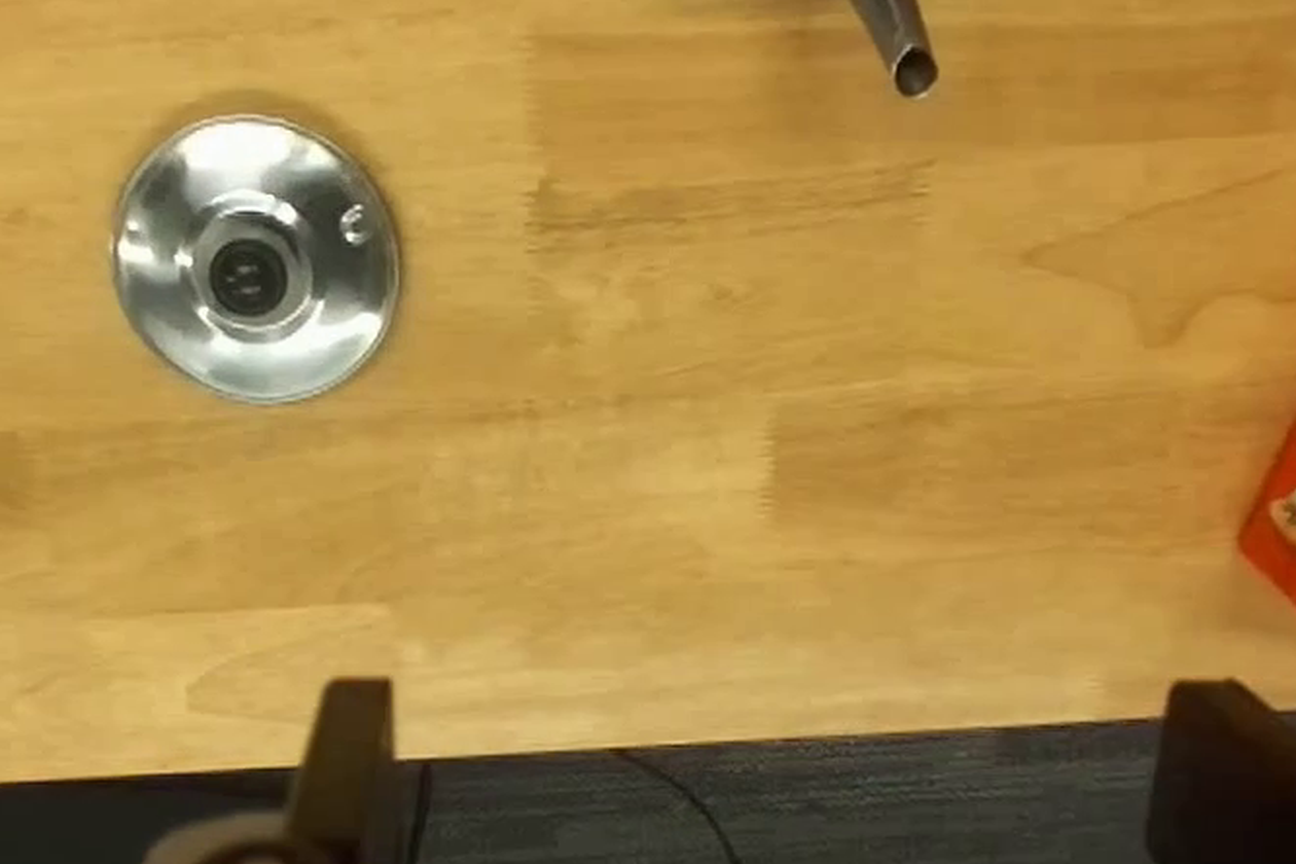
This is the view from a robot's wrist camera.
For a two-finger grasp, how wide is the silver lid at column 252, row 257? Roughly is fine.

The silver lid at column 252, row 257 measures 0.09 m across.

